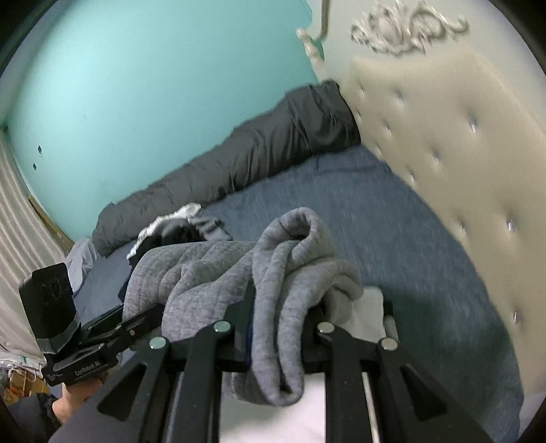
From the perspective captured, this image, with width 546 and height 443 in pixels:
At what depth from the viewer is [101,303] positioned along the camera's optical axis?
710 millimetres

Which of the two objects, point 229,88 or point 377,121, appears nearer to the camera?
point 377,121

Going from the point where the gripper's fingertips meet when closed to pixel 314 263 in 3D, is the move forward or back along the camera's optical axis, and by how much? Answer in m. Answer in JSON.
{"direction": "back", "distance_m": 0.026}

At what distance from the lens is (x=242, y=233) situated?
24.16 inches

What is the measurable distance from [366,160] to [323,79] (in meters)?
0.41

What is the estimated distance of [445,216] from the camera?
10.93 inches

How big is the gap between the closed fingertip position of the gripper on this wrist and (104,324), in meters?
0.17

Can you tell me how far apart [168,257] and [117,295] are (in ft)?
2.70

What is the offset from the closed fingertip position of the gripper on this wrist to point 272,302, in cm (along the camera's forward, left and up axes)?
(-4.6, 0.1, 0.8)

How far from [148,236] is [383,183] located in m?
0.71

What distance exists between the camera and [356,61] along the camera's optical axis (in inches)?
12.26

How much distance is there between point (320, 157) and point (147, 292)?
2.254 feet

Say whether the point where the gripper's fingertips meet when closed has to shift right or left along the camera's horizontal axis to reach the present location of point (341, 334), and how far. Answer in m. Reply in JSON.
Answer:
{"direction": "right", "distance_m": 0.024}

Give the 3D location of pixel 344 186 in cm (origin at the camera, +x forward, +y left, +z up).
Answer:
(52.7, -18.8, 12.3)

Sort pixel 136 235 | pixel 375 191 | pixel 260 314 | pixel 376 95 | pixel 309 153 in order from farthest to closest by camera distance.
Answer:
pixel 136 235
pixel 309 153
pixel 375 191
pixel 376 95
pixel 260 314

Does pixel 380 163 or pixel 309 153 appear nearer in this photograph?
pixel 380 163

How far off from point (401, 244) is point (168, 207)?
935 millimetres

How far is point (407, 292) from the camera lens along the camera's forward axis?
0.27m

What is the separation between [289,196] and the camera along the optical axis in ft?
2.08

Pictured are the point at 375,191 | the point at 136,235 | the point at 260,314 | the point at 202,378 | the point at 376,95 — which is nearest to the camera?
the point at 202,378

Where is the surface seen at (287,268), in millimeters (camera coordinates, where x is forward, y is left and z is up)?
(101, -7, -17)

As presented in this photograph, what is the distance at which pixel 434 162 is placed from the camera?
0.26 meters

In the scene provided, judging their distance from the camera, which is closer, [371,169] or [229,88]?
[371,169]

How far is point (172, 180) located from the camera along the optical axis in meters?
0.94

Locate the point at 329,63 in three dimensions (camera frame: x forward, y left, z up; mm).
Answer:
(452, -165, 499)

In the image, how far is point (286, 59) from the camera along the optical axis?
61.9 centimetres

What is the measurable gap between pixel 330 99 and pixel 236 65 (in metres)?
0.42
